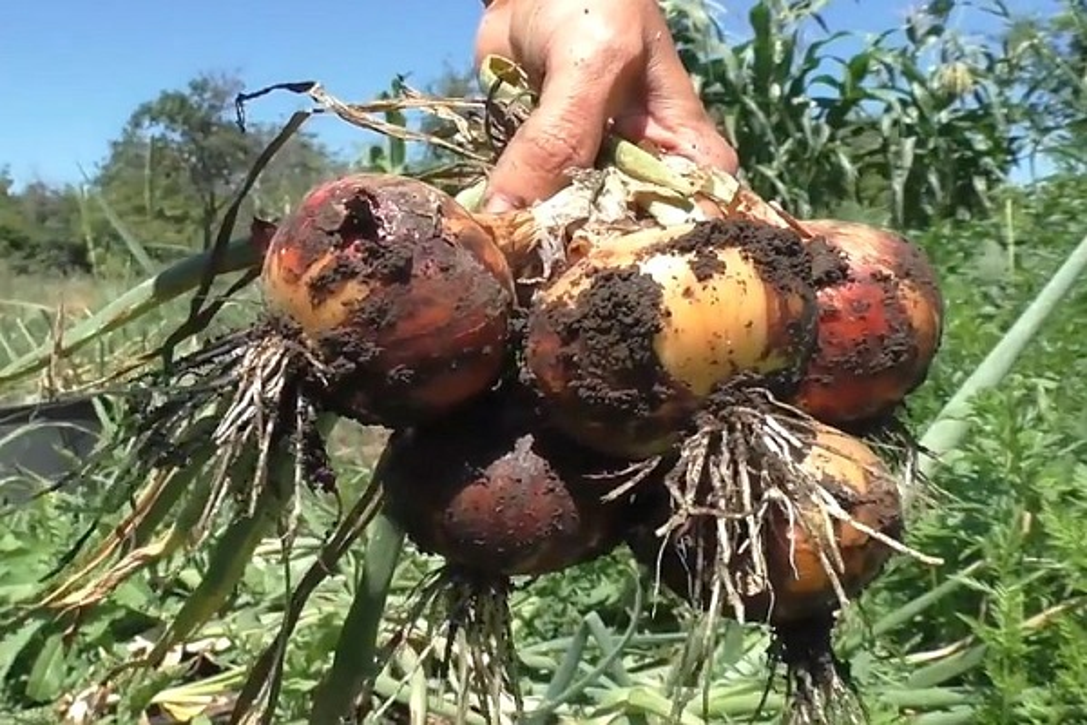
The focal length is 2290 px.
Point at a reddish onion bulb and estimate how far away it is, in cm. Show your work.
Location: (788, 537)
Endpoints: (662, 580), (897, 501)
Span in pixels = √((897 - 662)² + (580 - 501)²) = 248 px
Actual span ≈ 7.5 cm
Distance from the camera = focal length · actual span / span in pixels = 2290 · 7.5 / 248 = 69.3 cm
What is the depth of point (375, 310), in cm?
65.6
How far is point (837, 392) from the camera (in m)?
0.693
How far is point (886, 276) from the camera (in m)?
0.704
